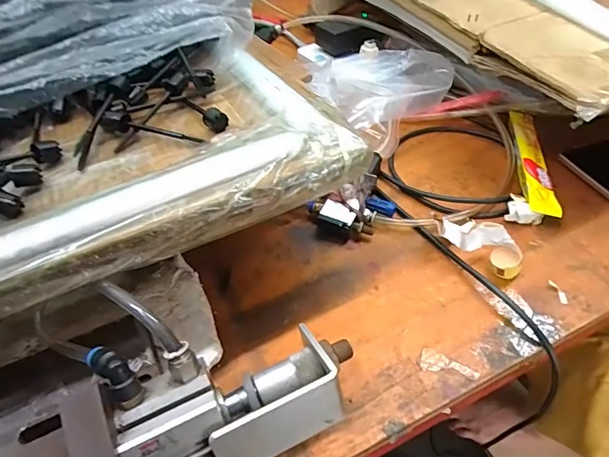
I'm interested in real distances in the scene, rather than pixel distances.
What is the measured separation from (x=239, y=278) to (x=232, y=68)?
0.618 feet

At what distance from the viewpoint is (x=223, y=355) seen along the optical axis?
0.344 metres

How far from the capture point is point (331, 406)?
0.818ft

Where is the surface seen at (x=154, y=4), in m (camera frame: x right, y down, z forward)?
(-0.125, -0.188, 0.360)

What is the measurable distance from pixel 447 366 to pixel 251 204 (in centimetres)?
19.7

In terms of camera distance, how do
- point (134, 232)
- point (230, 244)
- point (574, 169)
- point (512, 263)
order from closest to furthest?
point (134, 232) < point (512, 263) < point (230, 244) < point (574, 169)

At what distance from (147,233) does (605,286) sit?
0.380 m

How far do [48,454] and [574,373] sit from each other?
50.4 centimetres

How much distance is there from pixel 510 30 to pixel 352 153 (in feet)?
0.909

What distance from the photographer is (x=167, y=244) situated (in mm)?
267

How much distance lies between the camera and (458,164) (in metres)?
0.503

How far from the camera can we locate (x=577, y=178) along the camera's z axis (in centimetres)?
45.8

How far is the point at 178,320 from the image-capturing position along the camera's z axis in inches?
13.12

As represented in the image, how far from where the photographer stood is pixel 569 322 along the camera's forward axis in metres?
0.351

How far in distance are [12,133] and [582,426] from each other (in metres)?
0.659

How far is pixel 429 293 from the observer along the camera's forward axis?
0.380 metres

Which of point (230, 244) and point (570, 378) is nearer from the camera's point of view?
point (230, 244)

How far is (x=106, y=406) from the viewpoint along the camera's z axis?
22.5 cm

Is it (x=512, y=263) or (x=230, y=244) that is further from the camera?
(x=230, y=244)

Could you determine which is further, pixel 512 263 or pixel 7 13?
pixel 512 263

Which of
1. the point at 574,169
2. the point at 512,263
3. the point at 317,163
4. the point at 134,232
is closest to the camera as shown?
the point at 134,232

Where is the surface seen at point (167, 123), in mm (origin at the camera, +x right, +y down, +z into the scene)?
(-109, -84, 344)

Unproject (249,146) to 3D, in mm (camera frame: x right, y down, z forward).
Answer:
(-38, -57, 297)
